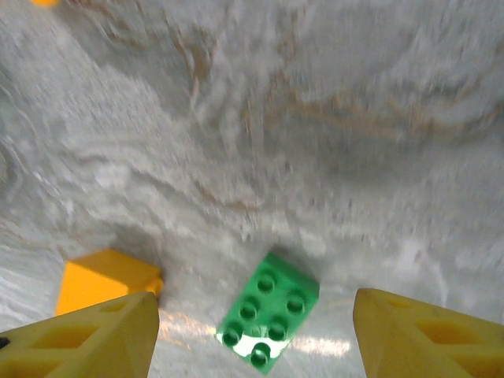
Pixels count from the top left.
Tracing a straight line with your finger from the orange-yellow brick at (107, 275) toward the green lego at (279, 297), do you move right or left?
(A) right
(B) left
(A) right
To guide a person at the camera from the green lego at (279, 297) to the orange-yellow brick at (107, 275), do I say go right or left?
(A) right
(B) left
(B) left
